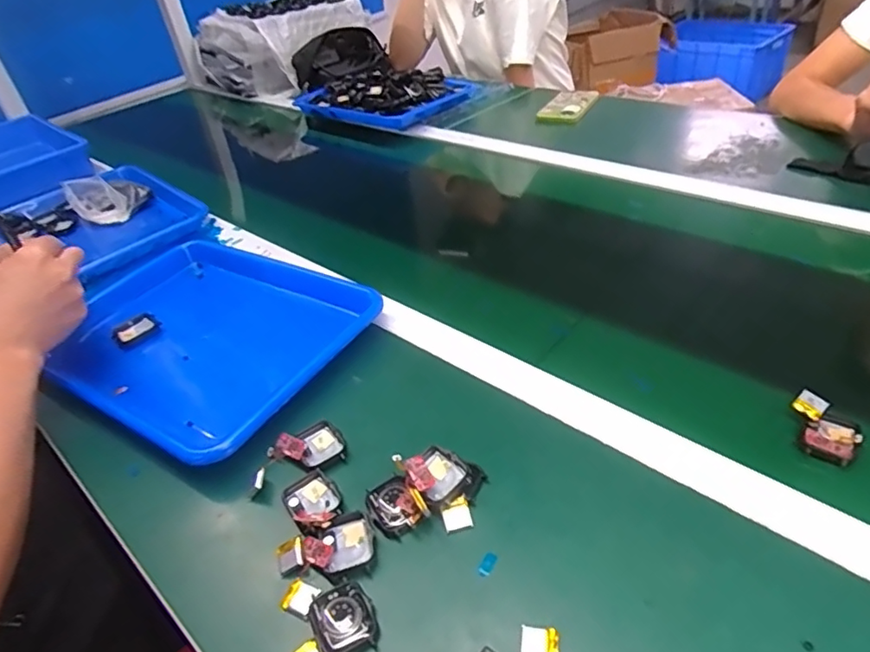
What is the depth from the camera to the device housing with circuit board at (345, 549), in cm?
40.4
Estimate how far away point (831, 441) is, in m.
0.423
